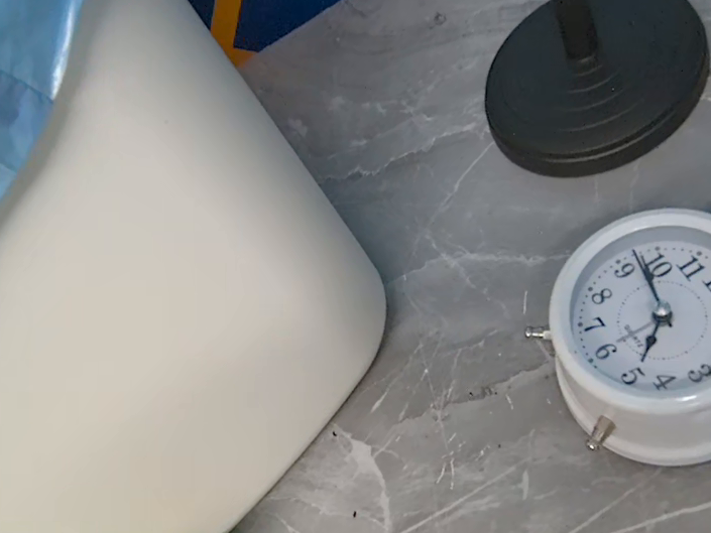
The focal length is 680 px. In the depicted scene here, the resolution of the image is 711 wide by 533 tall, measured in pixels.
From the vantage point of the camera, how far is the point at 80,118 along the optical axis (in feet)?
0.642

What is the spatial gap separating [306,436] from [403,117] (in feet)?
0.654

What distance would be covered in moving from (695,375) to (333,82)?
1.056 feet

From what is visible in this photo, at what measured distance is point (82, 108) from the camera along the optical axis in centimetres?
19.5

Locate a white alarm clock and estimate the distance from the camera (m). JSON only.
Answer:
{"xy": [669, 332], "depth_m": 0.244}

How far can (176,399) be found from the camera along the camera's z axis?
0.264m

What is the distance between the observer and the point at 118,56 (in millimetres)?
200

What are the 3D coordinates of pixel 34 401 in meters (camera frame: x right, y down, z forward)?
(-0.103, 0.042, 0.226)

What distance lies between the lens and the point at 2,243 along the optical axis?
0.195 meters

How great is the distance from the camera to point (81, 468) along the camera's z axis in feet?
0.832

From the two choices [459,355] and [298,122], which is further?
[298,122]

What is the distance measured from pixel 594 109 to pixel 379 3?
0.700 ft

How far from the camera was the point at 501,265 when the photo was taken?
0.341 m

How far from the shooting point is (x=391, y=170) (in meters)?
0.411

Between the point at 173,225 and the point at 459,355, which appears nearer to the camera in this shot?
the point at 173,225

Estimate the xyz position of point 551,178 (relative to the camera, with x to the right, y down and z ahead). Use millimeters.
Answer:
(102, -41, 352)

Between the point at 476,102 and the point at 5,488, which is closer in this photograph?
the point at 5,488

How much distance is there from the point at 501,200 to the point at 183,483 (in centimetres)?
20.5
